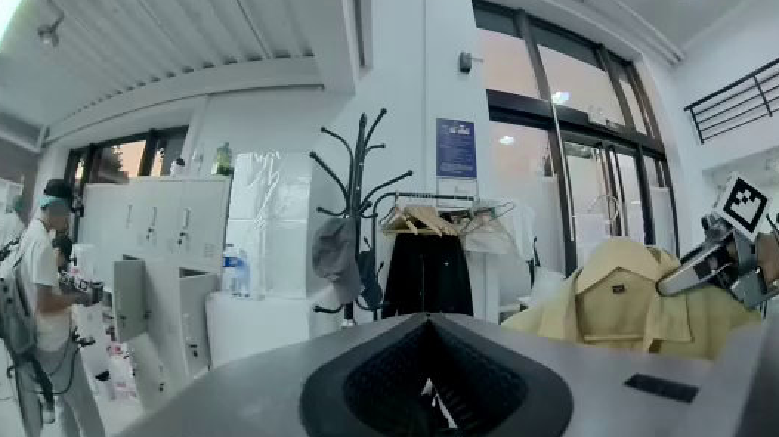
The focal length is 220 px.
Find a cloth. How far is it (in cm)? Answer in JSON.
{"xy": [429, 278], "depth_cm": 116.9}
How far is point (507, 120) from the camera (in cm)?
207.1
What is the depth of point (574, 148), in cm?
217.6
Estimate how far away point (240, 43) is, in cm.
112.1
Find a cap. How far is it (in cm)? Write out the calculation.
Position in the image: (334, 242)
Edge pixels: (312, 263), (355, 258)
Apparent span = √((355 − 312)² + (263 − 258)²) = 43 px
True span ≈ 13.2 cm
Distance = focal length × true span ÷ apparent span = 220 × 13.2 ÷ 43 = 67.5 cm
